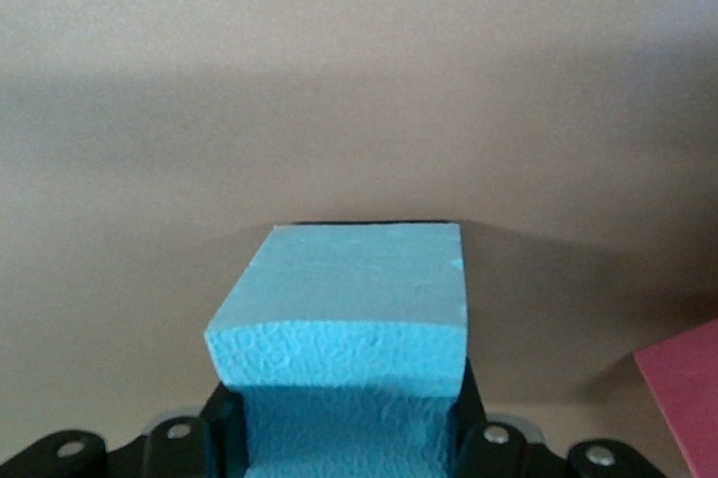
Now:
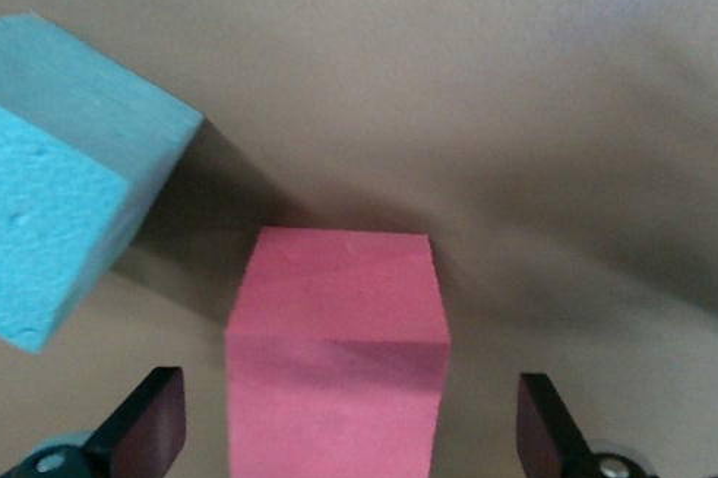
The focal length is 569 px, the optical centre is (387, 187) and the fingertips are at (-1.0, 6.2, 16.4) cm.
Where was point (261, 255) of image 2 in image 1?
[662, 389]
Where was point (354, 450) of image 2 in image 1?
out of view
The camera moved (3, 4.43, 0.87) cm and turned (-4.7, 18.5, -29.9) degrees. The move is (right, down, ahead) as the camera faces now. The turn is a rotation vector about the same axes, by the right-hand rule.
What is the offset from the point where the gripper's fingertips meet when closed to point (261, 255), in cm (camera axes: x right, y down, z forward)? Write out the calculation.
Same point in image 1: (662, 389)
Lens distortion: small
Without the rotation = (662, 389) rotated by (4.7, -18.5, 29.9) degrees = (353, 383)
Disparity in y = 383 - 255 = 128 px
Pixels from centre = 383 - 187 = 196 px
Depth = (focal length * move down - pixels from centre * move ahead) / disparity = (569 * 4.43 - 196 * 0.87) / 128 = (2520.67 - 170.52) / 128 = 2350.15 / 128 = 18.4 cm
Right of the camera = (x - centre x) * depth / focal length = (261 - 387) * 18.4 / 569 = -4.1 cm
Down from the camera = (y - centre y) * depth / focal length = (255 - 187) * 18.4 / 569 = 2.2 cm
Offset = (right, down, depth) - fingertips = (-4.1, 2.2, 18.4) - (-1.0, 6.2, 16.4) = (-3.1, -4.0, 2.0) cm
Would closing now pinch that exact spot? no
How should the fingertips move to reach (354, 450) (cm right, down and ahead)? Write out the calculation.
Same point in image 1: out of view, so can't triangulate
Depth by eye ≈ 16.3 cm
Right of the camera = (x - centre x) * depth / focal length = (354 - 387) * 16.3 / 569 = -0.9 cm
Down from the camera = (y - centre y) * depth / focal length = (450 - 187) * 16.3 / 569 = 7.5 cm
Offset = (right, down, depth) - fingertips = (-0.9, 7.5, 16.3) - (-1.0, 6.2, 16.4) = (0.1, 1.3, -0.1) cm
Would closing now pinch that exact spot? maybe
